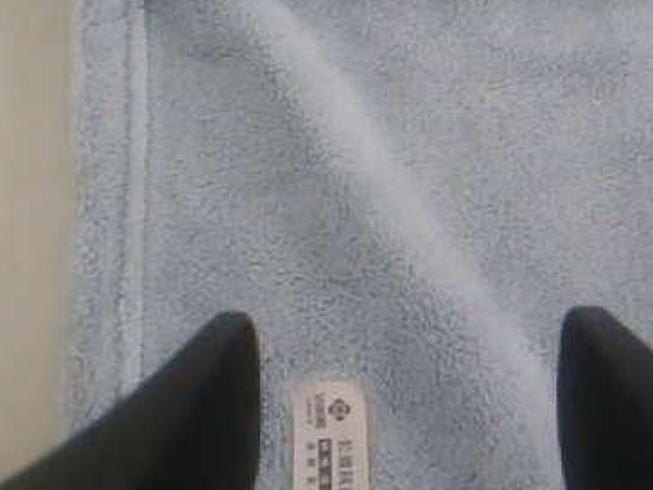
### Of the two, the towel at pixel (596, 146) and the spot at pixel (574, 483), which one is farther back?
It's the towel at pixel (596, 146).

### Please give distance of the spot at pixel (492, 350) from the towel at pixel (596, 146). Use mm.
About 70 millimeters, straight-line.

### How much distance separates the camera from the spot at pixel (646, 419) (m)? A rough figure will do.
0.09 meters, roughly.

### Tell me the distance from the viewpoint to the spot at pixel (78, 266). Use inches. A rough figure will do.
That's 10 inches.

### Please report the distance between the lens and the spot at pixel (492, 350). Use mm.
I'd estimate 253 millimeters.

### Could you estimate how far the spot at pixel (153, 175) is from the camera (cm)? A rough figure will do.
I'd say 27 centimeters.

